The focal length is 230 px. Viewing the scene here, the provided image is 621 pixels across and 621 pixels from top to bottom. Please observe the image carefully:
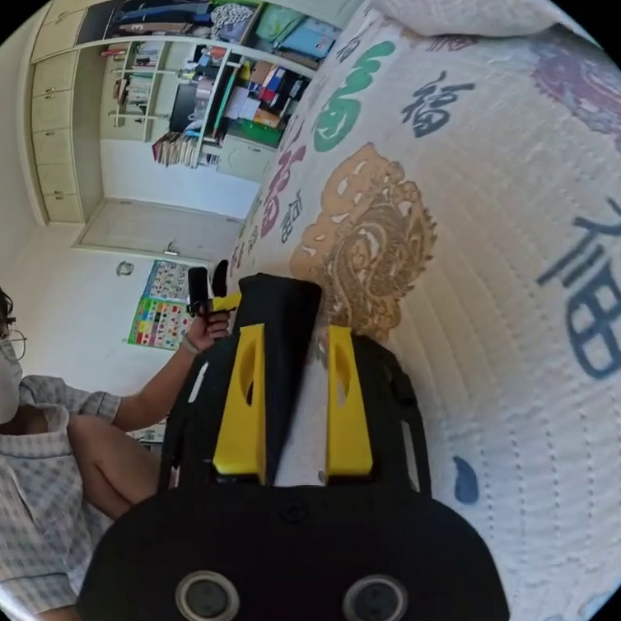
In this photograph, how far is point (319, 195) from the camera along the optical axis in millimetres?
232

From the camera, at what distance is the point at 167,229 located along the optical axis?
2236mm

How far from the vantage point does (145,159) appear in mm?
1800

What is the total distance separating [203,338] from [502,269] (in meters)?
0.515

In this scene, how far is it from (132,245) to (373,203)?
2678 millimetres

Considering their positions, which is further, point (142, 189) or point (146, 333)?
point (142, 189)

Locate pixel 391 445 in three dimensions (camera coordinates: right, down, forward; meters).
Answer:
(0.026, 0.041, 0.062)

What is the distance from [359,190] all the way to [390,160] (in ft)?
0.120

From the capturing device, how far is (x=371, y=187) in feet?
0.521

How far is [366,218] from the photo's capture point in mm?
158

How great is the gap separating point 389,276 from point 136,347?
208.2 cm

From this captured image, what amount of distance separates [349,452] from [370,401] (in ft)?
0.070

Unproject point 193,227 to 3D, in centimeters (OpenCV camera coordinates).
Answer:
(-134.3, -98.7, 241.4)

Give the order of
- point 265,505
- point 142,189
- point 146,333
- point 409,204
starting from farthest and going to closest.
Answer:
point 142,189 → point 146,333 → point 409,204 → point 265,505

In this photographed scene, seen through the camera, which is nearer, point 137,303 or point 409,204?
point 409,204

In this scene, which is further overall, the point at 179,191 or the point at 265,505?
the point at 179,191

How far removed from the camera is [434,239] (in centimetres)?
10.5

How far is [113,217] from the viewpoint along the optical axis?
1970 mm

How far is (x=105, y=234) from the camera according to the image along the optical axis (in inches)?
72.64

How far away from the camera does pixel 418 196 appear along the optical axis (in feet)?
0.384

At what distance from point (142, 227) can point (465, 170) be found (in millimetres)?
2905

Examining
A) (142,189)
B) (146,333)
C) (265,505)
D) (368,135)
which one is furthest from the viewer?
(142,189)

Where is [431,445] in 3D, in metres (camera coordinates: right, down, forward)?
(0.054, 0.056, 0.082)
